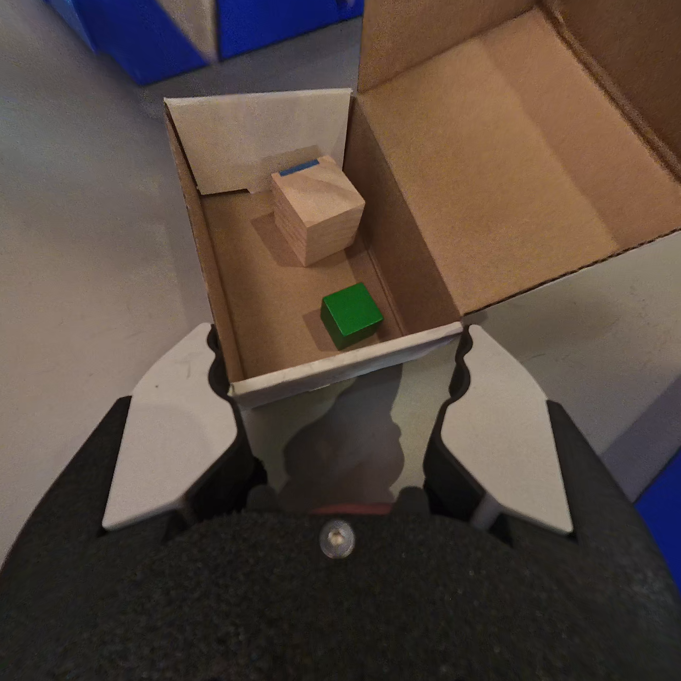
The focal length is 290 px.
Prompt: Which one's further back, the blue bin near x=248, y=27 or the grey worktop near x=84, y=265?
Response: The blue bin

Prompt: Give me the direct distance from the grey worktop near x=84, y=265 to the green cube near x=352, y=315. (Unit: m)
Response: Around 0.157 metres

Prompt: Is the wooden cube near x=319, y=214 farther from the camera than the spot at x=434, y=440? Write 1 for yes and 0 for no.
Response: 1

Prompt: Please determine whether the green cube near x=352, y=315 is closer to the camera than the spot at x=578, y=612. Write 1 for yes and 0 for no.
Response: 0

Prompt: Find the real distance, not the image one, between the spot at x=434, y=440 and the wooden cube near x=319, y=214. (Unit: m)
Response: Around 0.128 metres

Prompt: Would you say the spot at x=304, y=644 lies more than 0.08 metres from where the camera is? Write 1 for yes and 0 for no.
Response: 0

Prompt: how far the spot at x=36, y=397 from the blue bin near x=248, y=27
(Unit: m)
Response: Around 0.301 metres

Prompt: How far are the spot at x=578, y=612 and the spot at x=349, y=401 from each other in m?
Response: Around 0.124 metres

